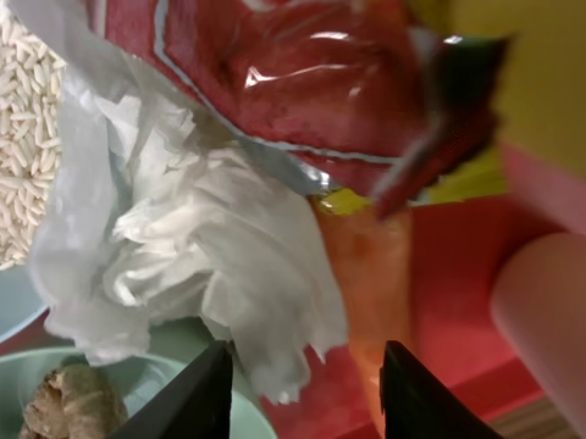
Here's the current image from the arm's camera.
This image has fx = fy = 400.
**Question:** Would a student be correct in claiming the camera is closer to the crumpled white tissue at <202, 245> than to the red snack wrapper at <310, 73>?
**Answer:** no

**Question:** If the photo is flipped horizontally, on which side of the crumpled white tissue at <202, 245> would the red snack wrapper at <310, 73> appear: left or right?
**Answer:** left

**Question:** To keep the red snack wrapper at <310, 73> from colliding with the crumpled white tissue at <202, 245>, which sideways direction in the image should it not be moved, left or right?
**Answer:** left

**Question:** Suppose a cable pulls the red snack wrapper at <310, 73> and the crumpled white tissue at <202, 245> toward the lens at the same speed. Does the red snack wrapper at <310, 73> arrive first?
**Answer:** yes

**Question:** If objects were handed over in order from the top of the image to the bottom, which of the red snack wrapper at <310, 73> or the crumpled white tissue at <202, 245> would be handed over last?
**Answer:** the crumpled white tissue

